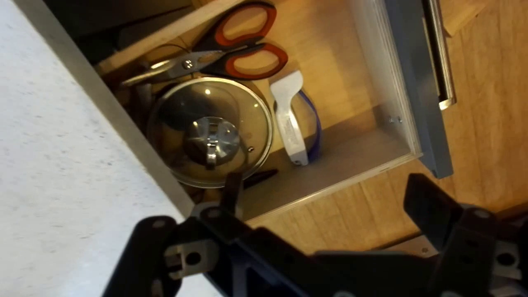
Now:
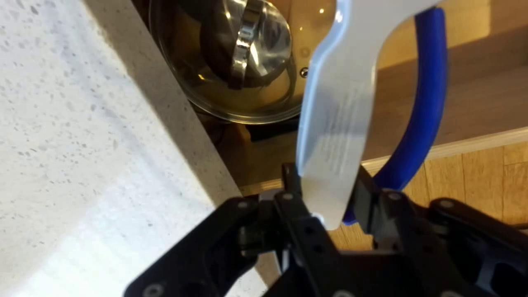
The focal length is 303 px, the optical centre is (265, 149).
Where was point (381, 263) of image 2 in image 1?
on the gripper
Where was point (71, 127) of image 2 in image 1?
[125, 215]
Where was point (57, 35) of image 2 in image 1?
[123, 170]
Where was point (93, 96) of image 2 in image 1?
[140, 197]
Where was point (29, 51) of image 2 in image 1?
[105, 180]
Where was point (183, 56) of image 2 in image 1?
[169, 150]
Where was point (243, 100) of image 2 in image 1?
[214, 172]
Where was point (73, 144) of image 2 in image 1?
[124, 225]
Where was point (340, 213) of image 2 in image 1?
hidden
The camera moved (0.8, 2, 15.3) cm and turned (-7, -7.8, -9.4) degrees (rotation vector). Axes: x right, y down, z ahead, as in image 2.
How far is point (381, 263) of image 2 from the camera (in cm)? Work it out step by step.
Same point in image 1: it moves with the camera, so can't triangulate
Depth ~ 9.1 cm
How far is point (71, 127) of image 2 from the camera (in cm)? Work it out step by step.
Same point in image 1: (125, 215)
Lens distortion: small
Corrected for the turn = (125, 215) rotated by (7, 7.8, 9.4) degrees = (169, 156)
Disparity in x = 169 - 71 = 98 px
Pixels from centre = 169 - 265 = -96 px
Depth = (focal length * move right - pixels from centre * move ahead) / disparity = (303 * 0.8 - (-96) * 15.3) / 98 = (242.4 - (-1468.8)) / 98 = 1711.2 / 98 = 17.5 cm
